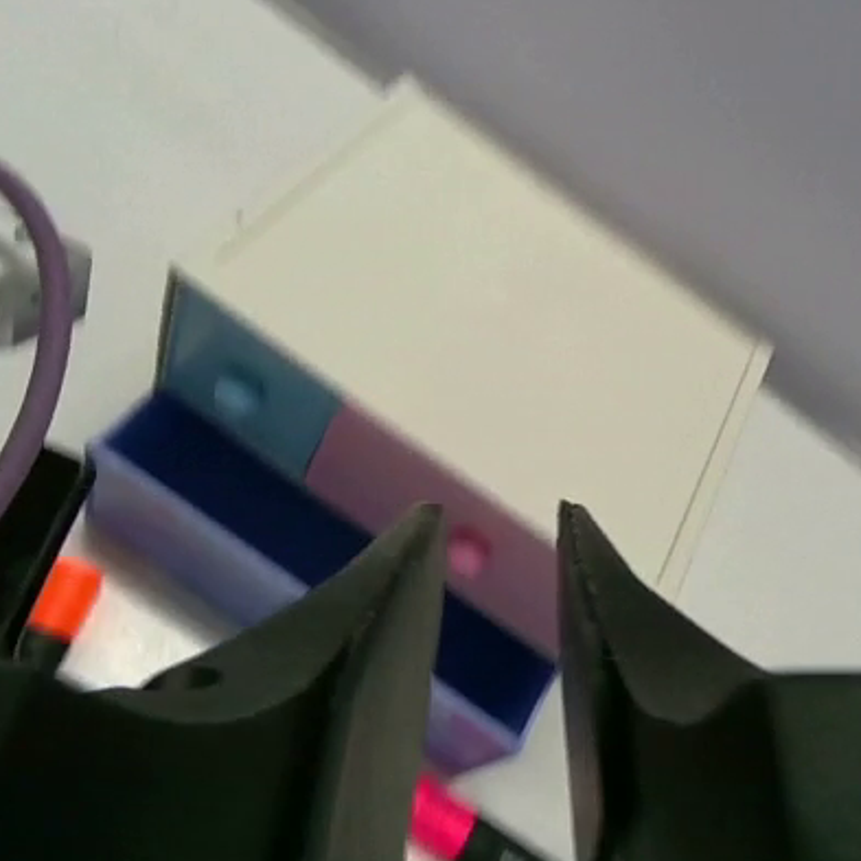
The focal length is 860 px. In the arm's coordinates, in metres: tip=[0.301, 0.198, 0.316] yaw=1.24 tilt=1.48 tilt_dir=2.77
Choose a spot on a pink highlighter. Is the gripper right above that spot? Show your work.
Pink highlighter: pixel (454, 833)
Where the gripper would land: (245, 803)
Error right in the image ≈ 0.096 m
Error up in the image ≈ -0.007 m
Image right, in the arm's axes = (cos(yaw), sin(yaw)) = (cos(1.24), sin(1.24)) = (0.325, 0.946)
Image up, in the arm's axes = (-sin(yaw), cos(yaw)) = (-0.946, 0.325)
Move = error right · image right + error up · image up = 0.096 · (0.325, 0.946) + (-0.007) · (-0.946, 0.325) = (0.038, 0.089) m
New position = tip + move = (0.301, 0.198) + (0.038, 0.089) = (0.339, 0.287) m
Length of the move = √(0.038² + 0.089²) = 0.097 m
Lined up (within 0.02 m)? 0.097 ≥ 0.02, so no
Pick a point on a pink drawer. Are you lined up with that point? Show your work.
Pink drawer: pixel (366, 472)
Where the gripper would land: (245, 803)
Error right in the image ≈ 0.011 m
Error up in the image ≈ 0.110 m
Image right, in the arm's axes = (cos(yaw), sin(yaw)) = (cos(1.24), sin(1.24)) = (0.325, 0.946)
Image up, in the arm's axes = (-sin(yaw), cos(yaw)) = (-0.946, 0.325)
Move = error right · image right + error up · image up = 0.011 · (0.325, 0.946) + 0.110 · (-0.946, 0.325) = (-0.100, 0.046) m
New position = tip + move = (0.301, 0.198) + (-0.100, 0.046) = (0.201, 0.244) m
Length of the move = √((-0.100)² + 0.046²) = 0.110 m
Lined up (within 0.02 m)? 0.110 ≥ 0.02, so no
